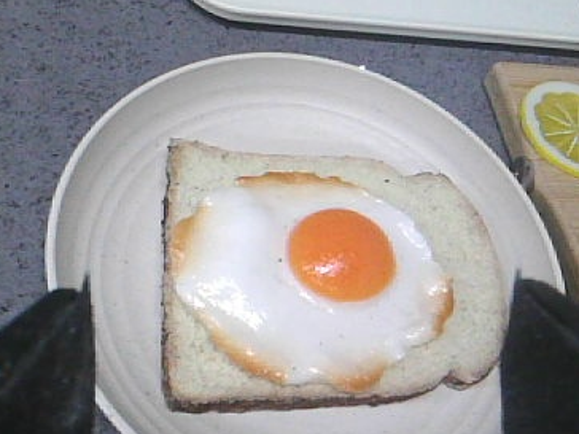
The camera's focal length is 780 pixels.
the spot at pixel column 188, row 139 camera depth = 34 cm
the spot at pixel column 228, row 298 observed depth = 28 cm
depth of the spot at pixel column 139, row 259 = 30 cm
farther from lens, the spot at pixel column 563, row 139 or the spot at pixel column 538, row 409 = the spot at pixel column 563, row 139
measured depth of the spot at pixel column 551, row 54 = 44 cm
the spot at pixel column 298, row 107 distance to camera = 36 cm
